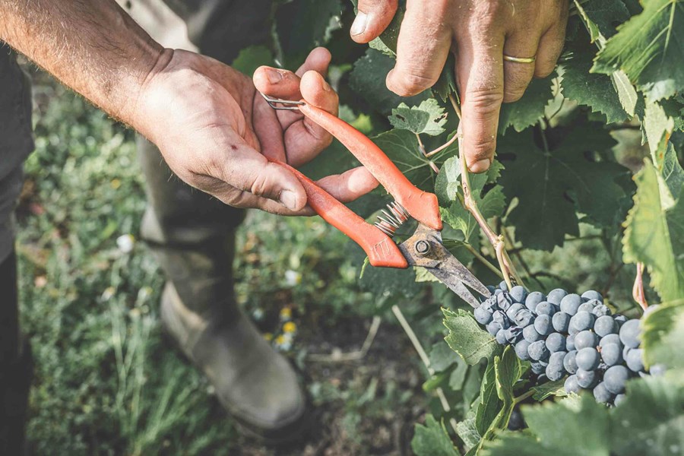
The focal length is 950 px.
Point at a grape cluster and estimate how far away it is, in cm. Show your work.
Location: (568, 338)
Endpoints: (482, 302), (657, 373)
Span in pixels = √((657 - 482)² + (373 - 302)²) = 189 px
True span ≈ 10.5 cm
Distance = focal length × true span / span in pixels = 950 × 10.5 / 189 = 52.8 cm
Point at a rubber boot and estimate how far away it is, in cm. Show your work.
Location: (213, 305)
Endpoints: (140, 139), (277, 440)
Span in pixels = √((277 - 140)² + (440 - 139)²) = 331 px
True span ≈ 34.6 cm
Distance = focal length × true span / span in pixels = 950 × 34.6 / 331 = 99.3 cm
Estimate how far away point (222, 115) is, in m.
0.678
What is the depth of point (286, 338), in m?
1.084
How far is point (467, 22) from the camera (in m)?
0.551
